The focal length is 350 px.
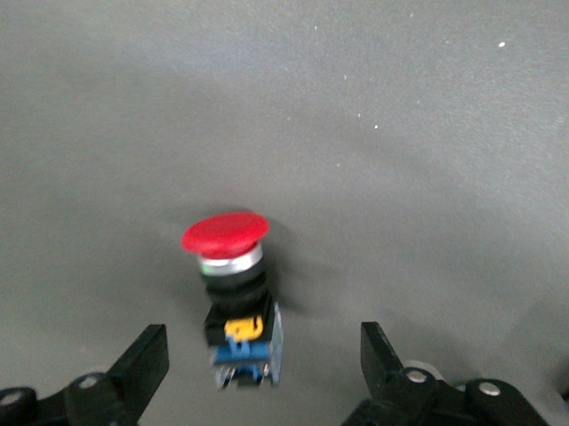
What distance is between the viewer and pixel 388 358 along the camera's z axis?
4.68 inches

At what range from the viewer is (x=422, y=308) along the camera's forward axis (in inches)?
7.11

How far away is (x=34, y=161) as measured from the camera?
16.9 centimetres

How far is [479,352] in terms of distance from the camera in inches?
7.36

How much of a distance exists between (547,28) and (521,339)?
0.492 feet

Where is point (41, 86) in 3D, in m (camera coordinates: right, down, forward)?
(-0.114, -0.060, 0.158)

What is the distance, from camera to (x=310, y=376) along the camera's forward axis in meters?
0.198

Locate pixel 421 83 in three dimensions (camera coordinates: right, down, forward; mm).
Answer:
(58, -57, 147)

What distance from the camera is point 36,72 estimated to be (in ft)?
0.511

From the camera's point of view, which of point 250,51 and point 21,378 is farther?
point 21,378

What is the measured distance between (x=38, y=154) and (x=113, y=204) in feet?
0.139

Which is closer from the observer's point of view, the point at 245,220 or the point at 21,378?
the point at 245,220

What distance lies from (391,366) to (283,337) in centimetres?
8.6

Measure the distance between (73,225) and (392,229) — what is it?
0.163 meters

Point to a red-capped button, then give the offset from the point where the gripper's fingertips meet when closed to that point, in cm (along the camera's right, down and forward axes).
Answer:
(234,297), offset (-1.3, -2.7, -1.3)

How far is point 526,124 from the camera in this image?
15.0 cm

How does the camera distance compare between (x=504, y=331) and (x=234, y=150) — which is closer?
(x=234, y=150)

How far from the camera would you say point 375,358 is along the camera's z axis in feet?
0.414
